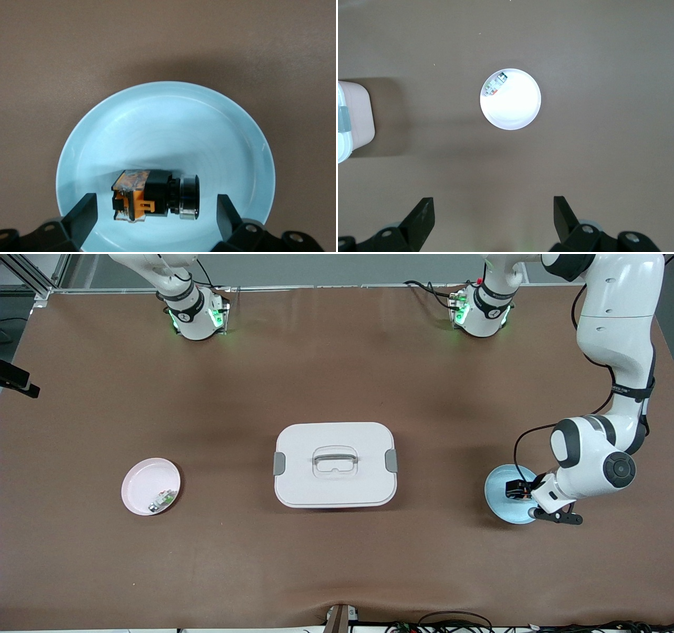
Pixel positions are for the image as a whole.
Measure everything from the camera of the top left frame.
Q: i need the depth for the switch at (154, 194)
(in inches)
A: Estimated at 6.0 inches.
Q: 3 inches: is the surface at (228, 71) farther than that from the camera? Reply YES or NO.
A: YES
Q: What's the depth of the surface at (222, 167) in this frame? (in inches)
A: 7.3 inches from the camera.
Q: Need depth of the surface at (12, 244) from the camera. (in inches)
A: It's 3.7 inches away.
Q: Is the surface at (152, 215) in front of the surface at (253, 109), as seen from the camera? Reply YES or NO.
A: YES
Q: I want to know how far the surface at (126, 102) is from the camera. (in inches)
A: I'd say 6.4 inches.
Q: Could you estimate how far the surface at (120, 115) is from the camera? (in inches)
A: 6.6 inches from the camera.
